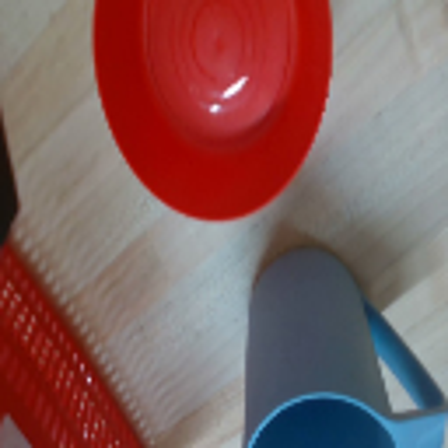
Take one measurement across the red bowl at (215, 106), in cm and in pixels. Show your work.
Real size ≈ 11.3 cm
Edge pixels: (106, 110), (323, 110)
Apparent size = 323 - 106 = 217 px
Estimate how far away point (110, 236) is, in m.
0.283
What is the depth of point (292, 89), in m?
0.239
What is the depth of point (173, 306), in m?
0.296
